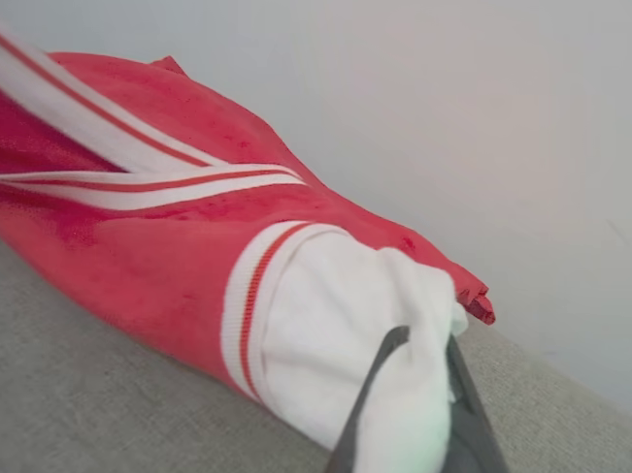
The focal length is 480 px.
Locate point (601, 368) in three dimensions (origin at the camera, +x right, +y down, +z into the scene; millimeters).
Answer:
(250, 115, 375)

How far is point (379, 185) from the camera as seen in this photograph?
0.480 m

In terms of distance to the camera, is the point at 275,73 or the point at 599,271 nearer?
the point at 599,271

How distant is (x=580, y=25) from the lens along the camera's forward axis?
319 millimetres

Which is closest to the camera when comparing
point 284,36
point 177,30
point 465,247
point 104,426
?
point 104,426

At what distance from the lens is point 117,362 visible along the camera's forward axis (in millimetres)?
193

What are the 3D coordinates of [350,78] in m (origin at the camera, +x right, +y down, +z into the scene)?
(0.034, -0.145, 0.464)

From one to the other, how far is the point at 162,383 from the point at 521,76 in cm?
32.4

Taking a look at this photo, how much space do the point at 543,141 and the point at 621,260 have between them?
113 millimetres

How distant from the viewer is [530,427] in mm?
197

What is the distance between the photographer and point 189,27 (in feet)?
1.902

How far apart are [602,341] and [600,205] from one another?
121 mm

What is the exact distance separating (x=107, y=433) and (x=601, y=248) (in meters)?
0.351

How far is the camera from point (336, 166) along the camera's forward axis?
1.671ft

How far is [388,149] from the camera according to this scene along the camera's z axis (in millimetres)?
460

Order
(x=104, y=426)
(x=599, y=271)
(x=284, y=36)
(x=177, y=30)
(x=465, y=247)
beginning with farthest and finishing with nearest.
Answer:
(x=177, y=30), (x=284, y=36), (x=465, y=247), (x=599, y=271), (x=104, y=426)

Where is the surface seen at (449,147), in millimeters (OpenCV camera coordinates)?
(116, -78, 415)

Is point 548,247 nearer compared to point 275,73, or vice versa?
point 548,247

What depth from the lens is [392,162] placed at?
0.461 meters

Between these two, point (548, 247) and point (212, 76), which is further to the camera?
point (212, 76)

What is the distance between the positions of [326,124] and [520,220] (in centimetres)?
21.7

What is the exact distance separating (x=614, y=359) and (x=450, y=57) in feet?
0.952

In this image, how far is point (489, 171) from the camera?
396 millimetres
